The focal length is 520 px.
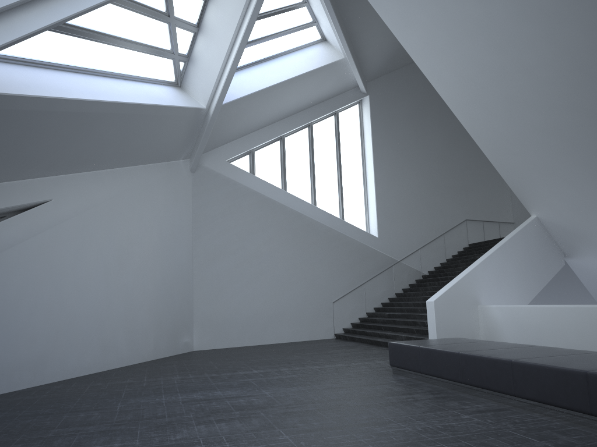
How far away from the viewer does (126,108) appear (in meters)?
11.4

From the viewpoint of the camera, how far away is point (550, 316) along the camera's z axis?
35.6 feet

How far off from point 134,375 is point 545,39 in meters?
10.4

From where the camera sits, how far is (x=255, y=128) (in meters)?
17.8

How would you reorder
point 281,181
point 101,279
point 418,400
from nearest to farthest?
point 418,400, point 101,279, point 281,181

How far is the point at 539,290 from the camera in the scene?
612 inches

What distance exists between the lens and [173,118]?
13609 millimetres

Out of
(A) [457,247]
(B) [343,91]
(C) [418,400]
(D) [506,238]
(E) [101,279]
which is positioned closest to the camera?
(C) [418,400]

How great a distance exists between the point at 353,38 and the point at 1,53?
11555 mm

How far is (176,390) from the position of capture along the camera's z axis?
28.2 feet

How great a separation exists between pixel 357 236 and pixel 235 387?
11733 mm

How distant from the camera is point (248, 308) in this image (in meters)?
16.9

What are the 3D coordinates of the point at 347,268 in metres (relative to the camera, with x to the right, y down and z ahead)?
(1.81, 1.66, 19.22)

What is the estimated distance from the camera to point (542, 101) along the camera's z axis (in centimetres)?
1116

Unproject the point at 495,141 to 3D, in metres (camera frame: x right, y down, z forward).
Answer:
(5.33, -2.21, 13.96)

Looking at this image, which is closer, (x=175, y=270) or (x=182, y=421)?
(x=182, y=421)

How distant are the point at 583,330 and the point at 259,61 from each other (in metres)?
12.1

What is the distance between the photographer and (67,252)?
10795 millimetres

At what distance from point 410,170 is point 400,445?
17736mm

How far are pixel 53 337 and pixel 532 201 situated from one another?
13.3 meters

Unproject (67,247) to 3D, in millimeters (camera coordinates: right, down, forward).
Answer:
(-4820, 494, 10808)

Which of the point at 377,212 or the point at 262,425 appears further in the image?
the point at 377,212
